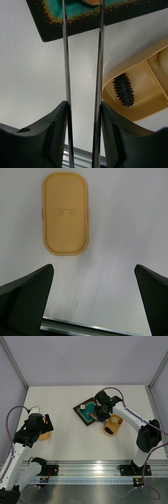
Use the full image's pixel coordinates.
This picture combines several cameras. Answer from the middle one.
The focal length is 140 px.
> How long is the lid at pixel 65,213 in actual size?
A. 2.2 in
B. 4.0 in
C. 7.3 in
C
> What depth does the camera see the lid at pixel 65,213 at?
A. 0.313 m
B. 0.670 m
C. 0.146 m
A
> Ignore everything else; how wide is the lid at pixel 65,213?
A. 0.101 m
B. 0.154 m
A
